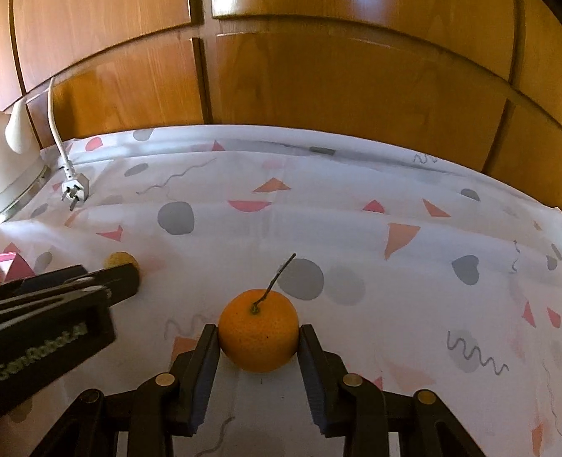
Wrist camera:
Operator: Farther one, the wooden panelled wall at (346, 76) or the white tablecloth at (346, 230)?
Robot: wooden panelled wall
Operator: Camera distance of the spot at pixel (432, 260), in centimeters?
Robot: 16.7
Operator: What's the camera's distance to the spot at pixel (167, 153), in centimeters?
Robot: 27.7
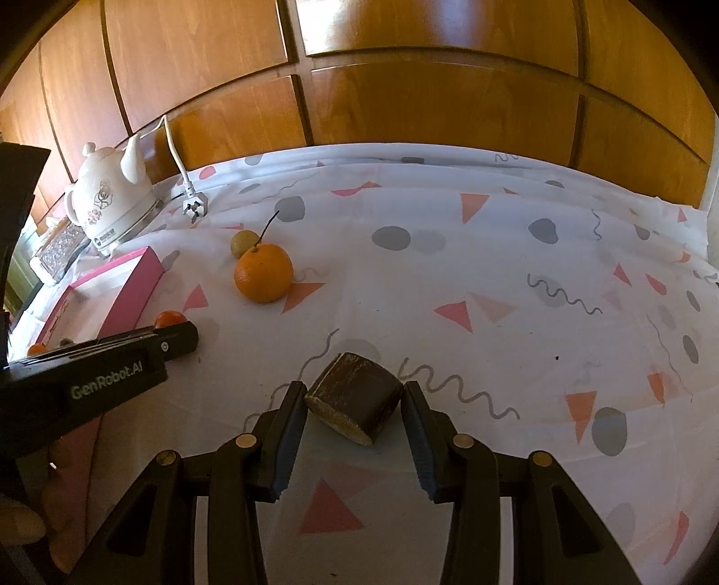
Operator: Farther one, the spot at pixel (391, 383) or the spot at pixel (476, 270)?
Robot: spot at pixel (476, 270)
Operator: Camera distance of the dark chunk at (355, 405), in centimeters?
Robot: 9.8
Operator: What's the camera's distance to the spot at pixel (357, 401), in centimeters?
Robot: 9.9
